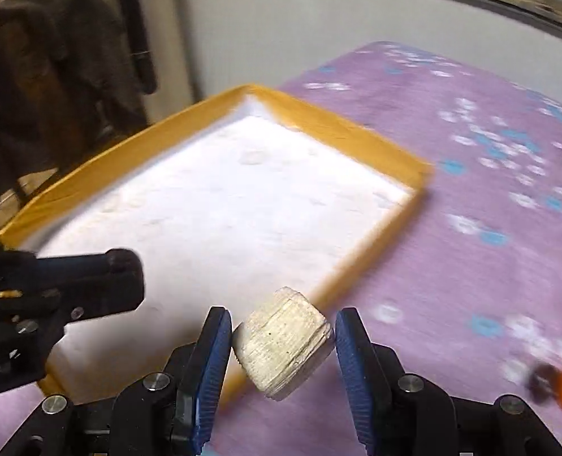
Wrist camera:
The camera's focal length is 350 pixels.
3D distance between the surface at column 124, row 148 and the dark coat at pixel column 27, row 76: 0.660 meters
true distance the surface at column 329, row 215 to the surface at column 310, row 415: 0.159 meters
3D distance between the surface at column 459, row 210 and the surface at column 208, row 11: 1.810 meters
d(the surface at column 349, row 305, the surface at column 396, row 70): 0.419 meters
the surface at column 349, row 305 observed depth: 0.227 meters
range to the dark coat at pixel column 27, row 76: 0.629 meters
